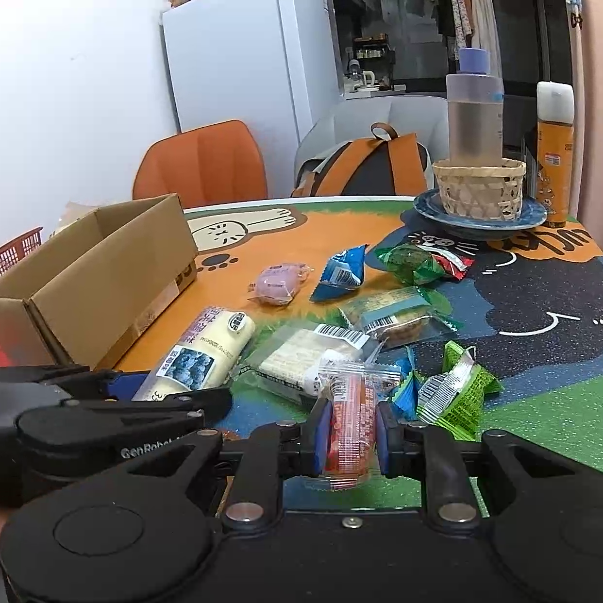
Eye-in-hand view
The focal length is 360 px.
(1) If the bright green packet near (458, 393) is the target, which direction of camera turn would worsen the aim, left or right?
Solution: Left.
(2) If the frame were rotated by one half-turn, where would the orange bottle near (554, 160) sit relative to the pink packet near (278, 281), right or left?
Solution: Left.
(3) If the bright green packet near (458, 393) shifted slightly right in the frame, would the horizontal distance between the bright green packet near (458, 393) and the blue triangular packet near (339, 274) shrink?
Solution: No.
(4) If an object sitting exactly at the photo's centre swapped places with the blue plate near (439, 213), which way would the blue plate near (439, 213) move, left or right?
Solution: Left.
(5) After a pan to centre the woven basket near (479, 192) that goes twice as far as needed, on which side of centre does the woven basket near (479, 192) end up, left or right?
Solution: Left.
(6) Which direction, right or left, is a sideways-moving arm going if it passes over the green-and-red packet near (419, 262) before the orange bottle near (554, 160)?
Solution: Right.
